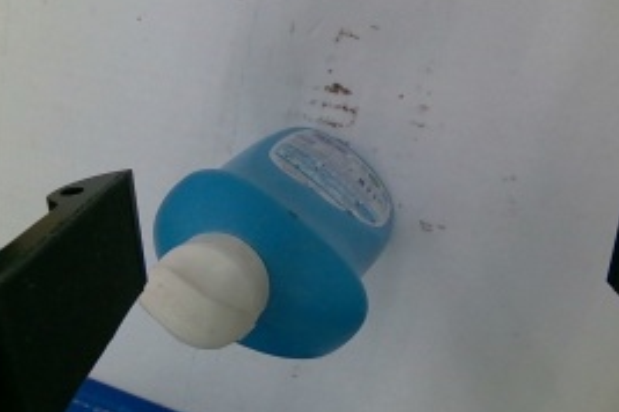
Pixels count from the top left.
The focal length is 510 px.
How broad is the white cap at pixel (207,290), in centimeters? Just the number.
3.1
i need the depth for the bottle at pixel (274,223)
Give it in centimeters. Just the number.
16.4
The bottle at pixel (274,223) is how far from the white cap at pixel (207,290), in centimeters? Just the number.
3.6
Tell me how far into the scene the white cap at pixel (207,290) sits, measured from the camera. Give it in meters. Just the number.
0.135
